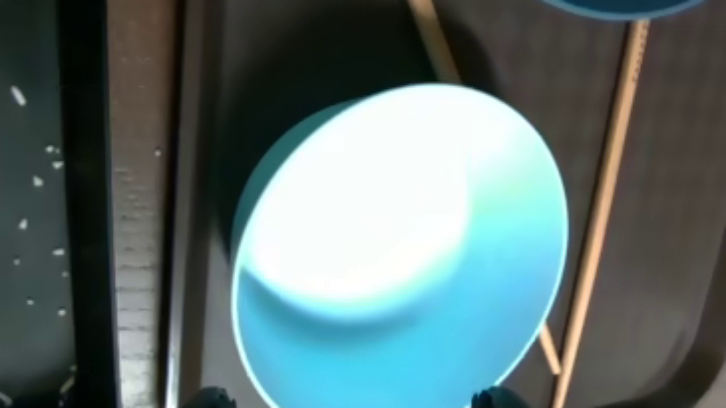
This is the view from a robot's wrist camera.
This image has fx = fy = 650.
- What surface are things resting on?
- A dark tray
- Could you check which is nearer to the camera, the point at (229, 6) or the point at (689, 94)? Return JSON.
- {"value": "point at (229, 6)"}
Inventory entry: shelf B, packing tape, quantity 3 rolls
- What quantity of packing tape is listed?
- 3 rolls
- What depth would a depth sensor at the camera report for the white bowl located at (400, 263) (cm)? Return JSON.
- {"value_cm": 25.8}
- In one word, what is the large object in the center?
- Bowl
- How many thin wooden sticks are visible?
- Two
